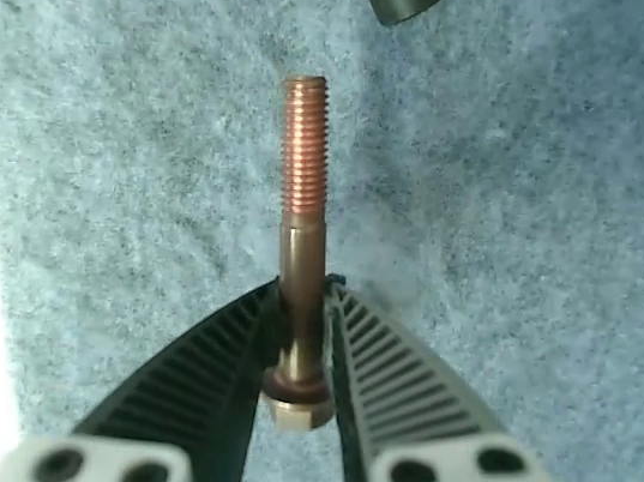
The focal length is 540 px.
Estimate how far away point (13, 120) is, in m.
0.147
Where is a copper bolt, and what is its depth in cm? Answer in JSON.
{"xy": [294, 386], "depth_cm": 12.4}
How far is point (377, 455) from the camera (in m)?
0.076
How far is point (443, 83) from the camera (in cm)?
15.0
